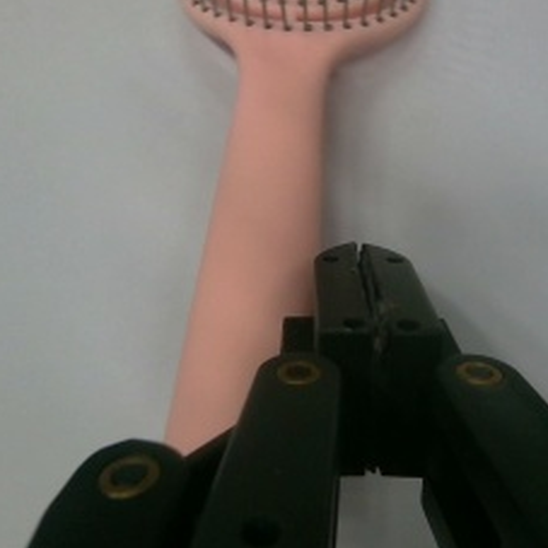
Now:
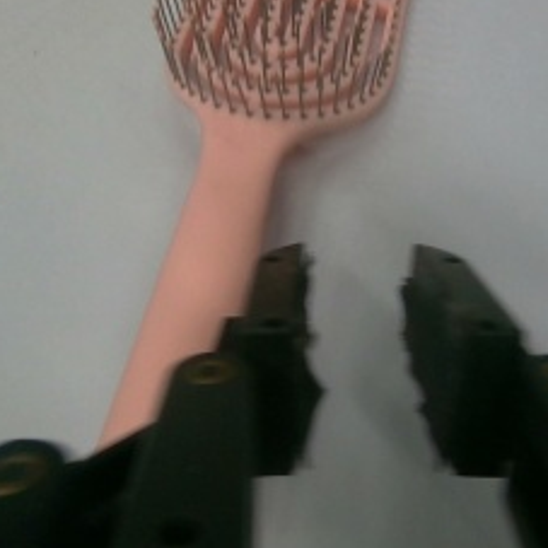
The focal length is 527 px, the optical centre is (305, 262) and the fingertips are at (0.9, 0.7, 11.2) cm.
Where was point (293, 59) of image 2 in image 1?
out of view
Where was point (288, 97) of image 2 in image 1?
[325, 9]
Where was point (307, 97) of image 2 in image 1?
[346, 8]
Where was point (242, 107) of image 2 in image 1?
[278, 23]
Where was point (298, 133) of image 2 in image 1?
[344, 44]
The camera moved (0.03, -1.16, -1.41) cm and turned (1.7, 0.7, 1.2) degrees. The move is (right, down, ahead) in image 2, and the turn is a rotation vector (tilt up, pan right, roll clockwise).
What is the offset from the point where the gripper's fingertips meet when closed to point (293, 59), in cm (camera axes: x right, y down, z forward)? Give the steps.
Same point in image 1: out of view, so can't triangulate
Depth by eye ≈ 15.3 cm
Right of the camera = (x − centre x) × depth ÷ focal length = (293 − 305) × 15.3 ÷ 527 = -0.3 cm
Down from the camera = (y − centre y) × depth ÷ focal length = (59 − 262) × 15.3 ÷ 527 = -5.9 cm
From the fingertips = (right, down, depth) − fingertips = (-0.3, -5.9, 15.3) − (0.9, 0.7, 11.2) = (-1.2, -6.6, 4.1) cm
Between the fingers? no
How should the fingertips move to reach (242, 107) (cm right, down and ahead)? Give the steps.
Same point in image 1: (278, 23)
Lens distortion: small
Without the rotation = (278, 23) rotated by (-1.7, -0.7, -1.2) degrees = (267, 42)
Disparity in y = 42 − 107 = -65 px
Pixels from centre = 42 − 262 = -220 px
Depth = (focal length × move down − pixels from centre × move ahead) ÷ disparity = (527 × (-1.16) − (-220) × (-1.41)) ÷ (-65) = (-611.32 − 310.2) ÷ (-65) = -921.52 ÷ (-65) = 14.2 cm
Right of the camera = (x − centre x) × depth ÷ focal length = (242 − 305) × 14.2 ÷ 527 = -1.7 cm
Down from the camera = (y − centre y) × depth ÷ focal length = (107 − 262) × 14.2 ÷ 527 = -4.2 cm
From the fingertips = (right, down, depth) − fingertips = (-1.7, -4.2, 14.2) − (0.9, 0.7, 11.2) = (-2.6, -4.9, 3.0) cm
Between the fingers? no
